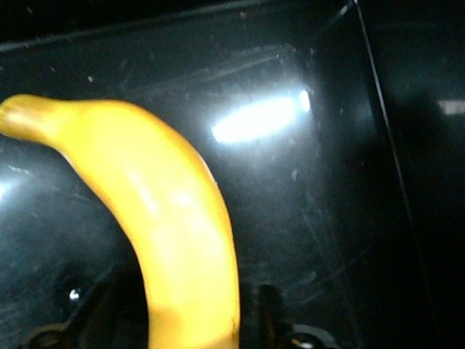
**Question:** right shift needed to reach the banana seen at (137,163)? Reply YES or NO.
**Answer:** NO.

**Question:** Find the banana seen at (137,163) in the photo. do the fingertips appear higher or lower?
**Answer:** Lower.

